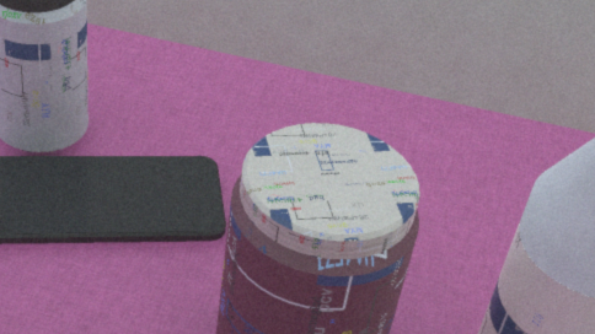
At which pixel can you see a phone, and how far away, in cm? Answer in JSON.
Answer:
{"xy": [95, 199], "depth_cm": 61.3}

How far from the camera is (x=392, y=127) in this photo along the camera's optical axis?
2.377ft

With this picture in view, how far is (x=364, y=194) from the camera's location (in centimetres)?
44.5

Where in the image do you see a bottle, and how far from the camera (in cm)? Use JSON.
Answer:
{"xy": [580, 279], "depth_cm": 43.3}

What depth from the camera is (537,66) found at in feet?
3.400

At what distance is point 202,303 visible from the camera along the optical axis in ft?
1.871

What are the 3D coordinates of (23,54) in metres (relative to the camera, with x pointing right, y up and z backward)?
(-0.168, 0.069, -0.595)

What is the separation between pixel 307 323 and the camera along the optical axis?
0.452 metres

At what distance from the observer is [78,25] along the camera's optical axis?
60.3 centimetres

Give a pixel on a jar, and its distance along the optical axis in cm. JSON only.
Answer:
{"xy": [312, 274], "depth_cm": 43.1}

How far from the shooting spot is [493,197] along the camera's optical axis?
67.8cm

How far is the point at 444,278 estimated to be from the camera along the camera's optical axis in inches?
24.12
